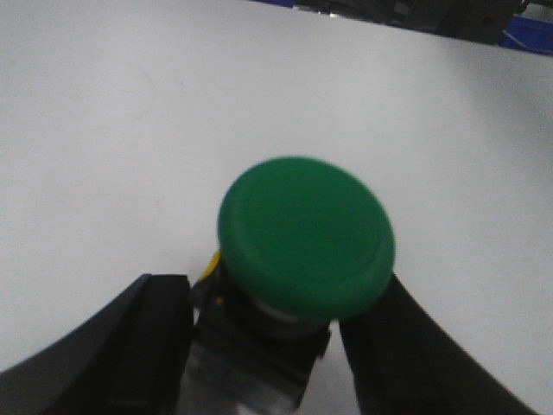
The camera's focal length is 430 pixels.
Would you mind estimating how wide the green button located at (306, 237) is, in centimeters?
3.5 centimetres
How much distance separates the camera from the green button located at (306, 237), in centimeters?
8.2 centimetres
